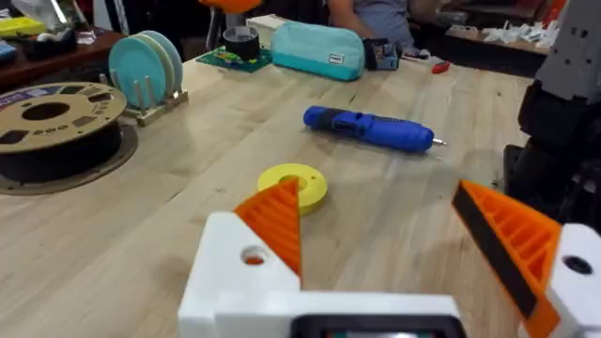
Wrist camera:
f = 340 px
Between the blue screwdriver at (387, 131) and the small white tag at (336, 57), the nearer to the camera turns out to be the blue screwdriver.
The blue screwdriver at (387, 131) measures 1.6 inches across.
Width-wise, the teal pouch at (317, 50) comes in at 4.0 inches.
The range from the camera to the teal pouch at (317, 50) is 30.0 inches.
